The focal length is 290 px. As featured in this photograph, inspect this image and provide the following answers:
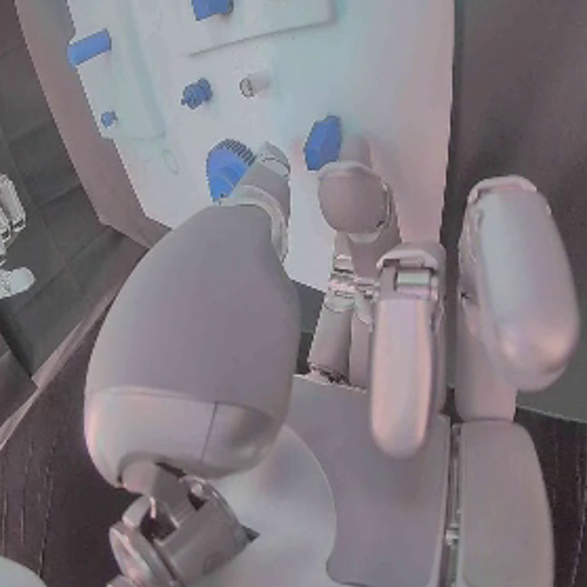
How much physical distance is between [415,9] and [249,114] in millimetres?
113

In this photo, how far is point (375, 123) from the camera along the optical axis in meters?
0.124

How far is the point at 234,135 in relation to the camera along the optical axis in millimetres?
184

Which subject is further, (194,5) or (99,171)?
(99,171)

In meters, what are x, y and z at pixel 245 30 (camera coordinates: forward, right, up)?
(0.120, -0.026, 0.107)

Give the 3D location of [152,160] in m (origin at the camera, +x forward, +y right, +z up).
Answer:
(0.277, -0.157, 0.110)

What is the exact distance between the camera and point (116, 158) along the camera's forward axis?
34.6 cm

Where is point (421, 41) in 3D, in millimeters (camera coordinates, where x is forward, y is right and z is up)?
(88, 53, 79)

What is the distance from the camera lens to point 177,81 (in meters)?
0.179

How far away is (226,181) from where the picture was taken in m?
0.189

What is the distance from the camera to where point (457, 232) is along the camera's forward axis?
14.1 centimetres

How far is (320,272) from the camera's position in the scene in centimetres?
22.4

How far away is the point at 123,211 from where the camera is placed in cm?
46.3

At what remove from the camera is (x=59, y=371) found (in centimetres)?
89.6

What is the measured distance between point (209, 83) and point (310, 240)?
115 millimetres

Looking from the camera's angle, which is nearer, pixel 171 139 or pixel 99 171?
pixel 171 139

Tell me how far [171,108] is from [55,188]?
1012 millimetres

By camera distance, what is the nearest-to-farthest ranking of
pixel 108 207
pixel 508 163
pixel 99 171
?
pixel 508 163 → pixel 99 171 → pixel 108 207

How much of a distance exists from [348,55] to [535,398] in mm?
249

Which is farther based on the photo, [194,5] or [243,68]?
[243,68]

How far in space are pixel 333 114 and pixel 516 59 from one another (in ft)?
0.297

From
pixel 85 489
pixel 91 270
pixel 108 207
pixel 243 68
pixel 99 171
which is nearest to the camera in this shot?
pixel 243 68

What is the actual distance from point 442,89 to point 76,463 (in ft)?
3.354
